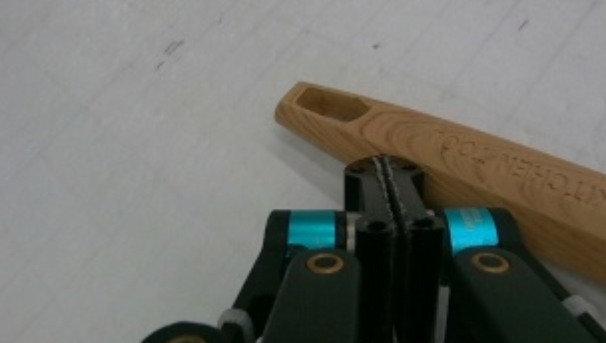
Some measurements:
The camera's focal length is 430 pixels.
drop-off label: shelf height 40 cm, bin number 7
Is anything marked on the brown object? Yes, it has lettering pressed into its side that includes the word "KITCHEN".
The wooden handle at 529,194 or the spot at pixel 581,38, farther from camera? The spot at pixel 581,38
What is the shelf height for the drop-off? The shelf height is 40 cm.
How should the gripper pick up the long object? Open the jaws and close them across its narrow width, keeping a firm grip so it doesn't twist.
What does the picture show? A black robotic gripper with blue metallic parts is next to a brown wood-grained handle on a pale, scuffed surface.
